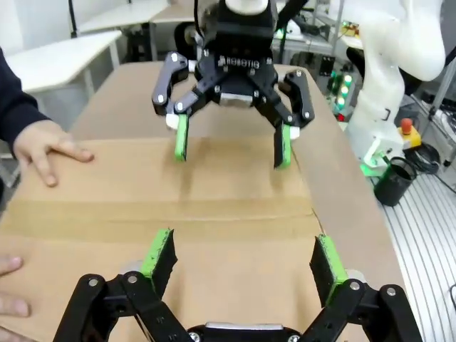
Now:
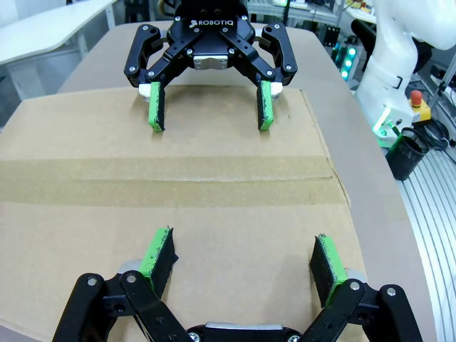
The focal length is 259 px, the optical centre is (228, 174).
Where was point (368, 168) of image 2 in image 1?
[355, 200]
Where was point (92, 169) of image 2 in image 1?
[116, 211]
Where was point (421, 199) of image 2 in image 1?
[411, 223]
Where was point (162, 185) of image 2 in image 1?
[174, 226]
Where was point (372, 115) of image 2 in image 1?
[363, 147]
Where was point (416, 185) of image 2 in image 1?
[406, 209]
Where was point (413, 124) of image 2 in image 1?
[404, 151]
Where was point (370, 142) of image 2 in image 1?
[358, 175]
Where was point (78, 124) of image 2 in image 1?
[100, 170]
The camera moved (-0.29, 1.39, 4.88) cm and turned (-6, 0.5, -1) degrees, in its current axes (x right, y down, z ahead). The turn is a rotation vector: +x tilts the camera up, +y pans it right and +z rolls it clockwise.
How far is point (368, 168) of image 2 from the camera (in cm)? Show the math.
Same point in image 1: (355, 200)
Lens distortion: too large to triangulate
Estimated depth ≈ 34.8 cm
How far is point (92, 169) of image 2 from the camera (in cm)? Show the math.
Same point in image 1: (116, 211)
Lens distortion: too large to triangulate
Estimated depth ≈ 19.0 cm
